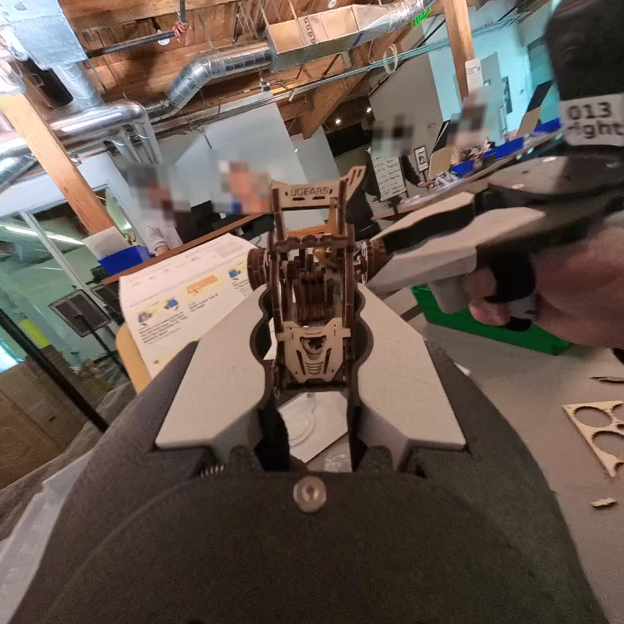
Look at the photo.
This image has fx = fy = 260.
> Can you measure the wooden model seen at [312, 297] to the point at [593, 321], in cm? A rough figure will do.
Around 19cm
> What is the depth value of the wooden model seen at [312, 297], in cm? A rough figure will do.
Around 14cm
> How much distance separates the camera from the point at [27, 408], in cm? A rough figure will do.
Around 244cm
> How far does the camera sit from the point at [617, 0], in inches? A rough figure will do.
Around 4in
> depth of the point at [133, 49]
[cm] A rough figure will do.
Around 299cm
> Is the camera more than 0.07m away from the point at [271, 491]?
No
